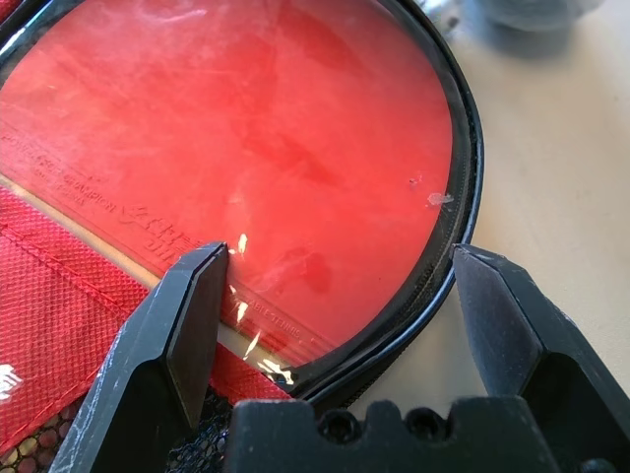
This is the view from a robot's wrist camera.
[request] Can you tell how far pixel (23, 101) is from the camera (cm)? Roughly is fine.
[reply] 13 centimetres
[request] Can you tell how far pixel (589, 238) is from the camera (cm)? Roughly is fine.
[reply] 15 centimetres
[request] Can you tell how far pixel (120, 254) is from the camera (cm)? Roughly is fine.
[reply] 12 centimetres
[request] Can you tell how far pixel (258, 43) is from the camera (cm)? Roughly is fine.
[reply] 15 centimetres
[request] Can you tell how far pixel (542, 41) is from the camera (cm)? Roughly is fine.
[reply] 17 centimetres
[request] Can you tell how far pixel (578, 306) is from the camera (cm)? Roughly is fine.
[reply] 14 centimetres
